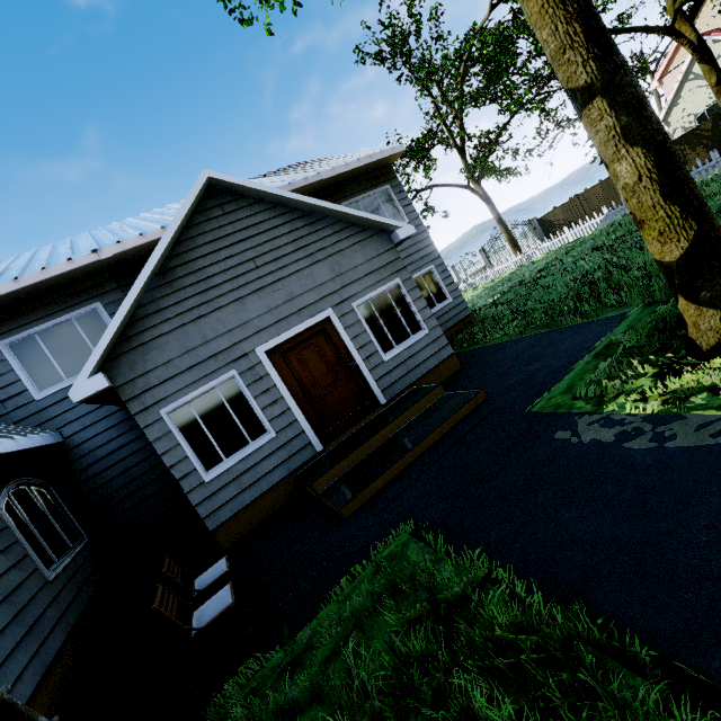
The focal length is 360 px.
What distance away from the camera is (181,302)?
620 cm

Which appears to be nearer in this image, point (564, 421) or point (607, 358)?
point (564, 421)

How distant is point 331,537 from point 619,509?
314 cm

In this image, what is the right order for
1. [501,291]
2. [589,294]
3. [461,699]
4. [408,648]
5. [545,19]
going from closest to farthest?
1. [461,699]
2. [408,648]
3. [545,19]
4. [589,294]
5. [501,291]

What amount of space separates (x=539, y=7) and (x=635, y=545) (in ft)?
15.8

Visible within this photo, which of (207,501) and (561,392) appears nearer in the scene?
(561,392)

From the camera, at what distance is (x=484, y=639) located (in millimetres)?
2361

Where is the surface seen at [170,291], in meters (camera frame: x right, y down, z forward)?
(-3.24, -1.18, 6.14)

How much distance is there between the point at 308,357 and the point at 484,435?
3625 millimetres

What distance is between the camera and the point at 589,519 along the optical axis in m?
2.76

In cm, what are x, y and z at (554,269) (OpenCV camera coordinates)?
(748, -349, 1388)

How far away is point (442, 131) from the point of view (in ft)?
82.7

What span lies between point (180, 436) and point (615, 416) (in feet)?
19.8

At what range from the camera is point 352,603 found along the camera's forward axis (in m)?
3.30

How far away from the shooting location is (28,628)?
179 inches

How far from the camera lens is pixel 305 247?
23.8 ft

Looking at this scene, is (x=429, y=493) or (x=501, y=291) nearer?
(x=429, y=493)

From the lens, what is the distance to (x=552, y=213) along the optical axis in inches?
1201

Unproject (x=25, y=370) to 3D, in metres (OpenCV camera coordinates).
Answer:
(-7.07, 0.20, 7.61)

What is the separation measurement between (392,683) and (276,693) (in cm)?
117

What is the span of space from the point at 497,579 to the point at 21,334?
9.80 meters

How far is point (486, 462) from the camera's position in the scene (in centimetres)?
422

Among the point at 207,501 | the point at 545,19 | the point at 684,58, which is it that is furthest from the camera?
the point at 684,58
